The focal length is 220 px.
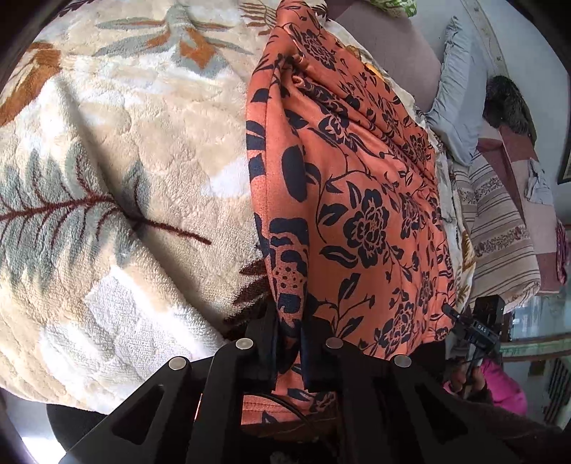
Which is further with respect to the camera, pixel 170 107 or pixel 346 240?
pixel 346 240

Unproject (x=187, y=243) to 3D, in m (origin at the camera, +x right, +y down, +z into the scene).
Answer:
(-0.051, 0.000, 0.107)

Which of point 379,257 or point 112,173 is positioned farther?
point 379,257

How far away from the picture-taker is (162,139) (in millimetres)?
101

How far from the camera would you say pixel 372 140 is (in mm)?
244

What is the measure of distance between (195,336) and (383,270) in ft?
0.569

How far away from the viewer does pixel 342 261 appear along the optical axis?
0.163 m

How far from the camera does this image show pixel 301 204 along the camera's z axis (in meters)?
0.112

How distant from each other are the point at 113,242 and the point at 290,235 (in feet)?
0.280

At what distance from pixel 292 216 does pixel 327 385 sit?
0.251 feet

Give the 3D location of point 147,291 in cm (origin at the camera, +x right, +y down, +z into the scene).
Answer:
(-6.5, 2.2, 8.7)

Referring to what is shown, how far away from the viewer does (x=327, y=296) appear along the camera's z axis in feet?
0.491

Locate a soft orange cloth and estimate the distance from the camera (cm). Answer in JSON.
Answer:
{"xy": [357, 200], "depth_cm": 18.1}

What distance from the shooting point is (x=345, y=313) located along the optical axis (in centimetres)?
16.1

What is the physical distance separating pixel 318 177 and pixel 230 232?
0.075m

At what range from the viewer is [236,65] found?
5.56 inches

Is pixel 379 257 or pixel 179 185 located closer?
pixel 179 185

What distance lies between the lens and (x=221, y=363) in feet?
0.217
